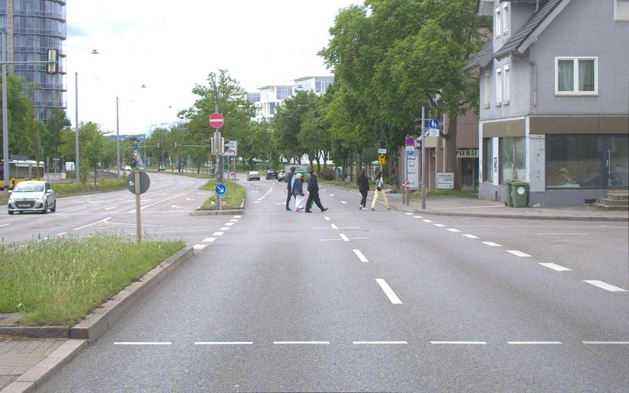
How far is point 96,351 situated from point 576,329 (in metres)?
4.82

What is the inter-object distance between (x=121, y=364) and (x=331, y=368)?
1.67 m

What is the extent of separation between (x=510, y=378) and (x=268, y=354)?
2.11 metres

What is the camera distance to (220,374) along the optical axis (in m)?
8.62

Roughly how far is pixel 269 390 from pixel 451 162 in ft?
233

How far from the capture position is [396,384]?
8181mm

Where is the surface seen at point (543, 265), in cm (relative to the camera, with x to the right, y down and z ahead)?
(390, 123, 1894)

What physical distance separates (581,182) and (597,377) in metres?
37.0

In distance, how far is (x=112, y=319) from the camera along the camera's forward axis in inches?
419

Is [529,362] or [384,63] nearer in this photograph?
[529,362]

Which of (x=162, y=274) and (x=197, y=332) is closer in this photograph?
(x=197, y=332)

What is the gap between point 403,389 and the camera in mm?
8050

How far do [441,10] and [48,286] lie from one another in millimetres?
51260

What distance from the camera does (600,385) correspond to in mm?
8257

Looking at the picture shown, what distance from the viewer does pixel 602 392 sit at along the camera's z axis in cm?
797

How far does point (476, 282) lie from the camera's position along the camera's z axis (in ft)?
52.4

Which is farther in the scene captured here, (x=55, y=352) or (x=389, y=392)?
(x=55, y=352)

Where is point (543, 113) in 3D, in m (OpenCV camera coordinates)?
(8.97, -3.04, 43.53)

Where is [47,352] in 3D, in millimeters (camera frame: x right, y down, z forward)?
(-2206, 1323, 9356)

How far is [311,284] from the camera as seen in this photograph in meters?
15.3

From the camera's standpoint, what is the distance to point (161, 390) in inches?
312

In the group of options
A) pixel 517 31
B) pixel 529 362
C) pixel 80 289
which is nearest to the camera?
pixel 529 362

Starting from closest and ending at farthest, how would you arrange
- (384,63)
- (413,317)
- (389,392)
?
1. (389,392)
2. (413,317)
3. (384,63)
